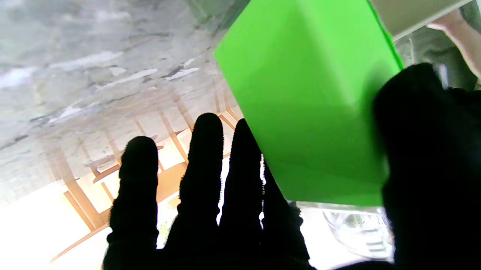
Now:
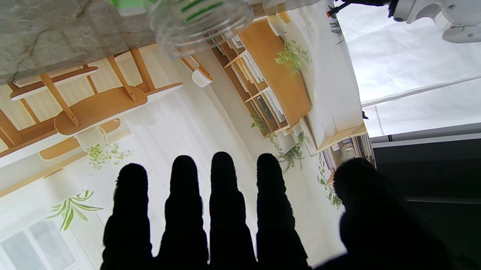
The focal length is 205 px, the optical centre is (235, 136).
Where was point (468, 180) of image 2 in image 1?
out of view
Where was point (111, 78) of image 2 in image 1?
[174, 154]
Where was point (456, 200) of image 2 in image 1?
out of view
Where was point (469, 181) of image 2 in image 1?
out of view
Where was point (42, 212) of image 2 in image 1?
out of view
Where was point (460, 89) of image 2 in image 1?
out of view
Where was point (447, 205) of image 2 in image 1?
out of view
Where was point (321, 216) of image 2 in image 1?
out of view
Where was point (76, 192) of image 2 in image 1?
out of view
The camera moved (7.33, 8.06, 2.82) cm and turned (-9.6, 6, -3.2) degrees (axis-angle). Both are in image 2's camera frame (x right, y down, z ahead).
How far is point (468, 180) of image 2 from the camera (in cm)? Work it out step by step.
Same point in image 1: out of view, so can't triangulate
Depth ≈ 242.4 cm
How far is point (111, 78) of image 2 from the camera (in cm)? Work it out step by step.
Same point in image 1: (174, 154)
Lens distortion: small
Corrected for the turn = (174, 154) rotated by (9.6, -6, 3.2) degrees = (150, 115)
Shift in x = 150 - 111 = 39 px
Pixels from centre = 150 - 235 = -85 px
Depth = (focal length * move right - pixels from centre * move ahead) / shift = (205 * 7.33 - (-85) * 2.82) / 39 = (1502.65 - (-239.7)) / 39 = 1742.35 / 39 = 44.7 cm
